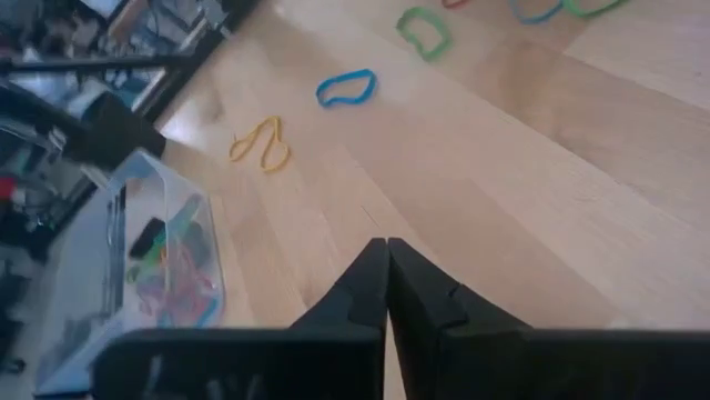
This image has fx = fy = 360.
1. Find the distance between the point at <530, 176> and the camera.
20.2cm
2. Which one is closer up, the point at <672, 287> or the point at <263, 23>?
the point at <672, 287>
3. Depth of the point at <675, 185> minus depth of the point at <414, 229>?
-7.1cm
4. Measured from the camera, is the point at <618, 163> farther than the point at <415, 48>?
no
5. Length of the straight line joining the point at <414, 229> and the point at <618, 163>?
11.4cm
